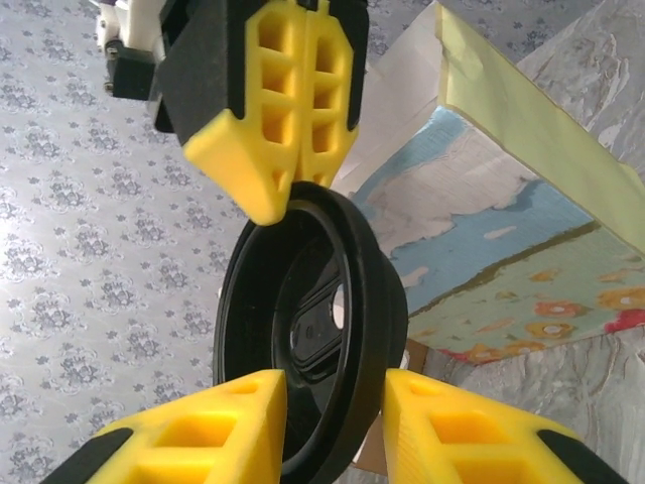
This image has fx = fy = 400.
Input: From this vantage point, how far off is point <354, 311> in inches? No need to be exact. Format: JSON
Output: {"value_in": 4}
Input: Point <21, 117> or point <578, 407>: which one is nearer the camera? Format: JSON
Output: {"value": "point <578, 407>"}
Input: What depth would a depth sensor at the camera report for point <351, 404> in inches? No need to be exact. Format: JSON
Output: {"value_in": 3}
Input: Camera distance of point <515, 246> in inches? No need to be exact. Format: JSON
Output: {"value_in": 10}
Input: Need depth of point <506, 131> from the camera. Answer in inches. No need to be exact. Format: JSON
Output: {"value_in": 8}
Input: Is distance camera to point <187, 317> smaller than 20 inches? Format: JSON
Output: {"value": false}
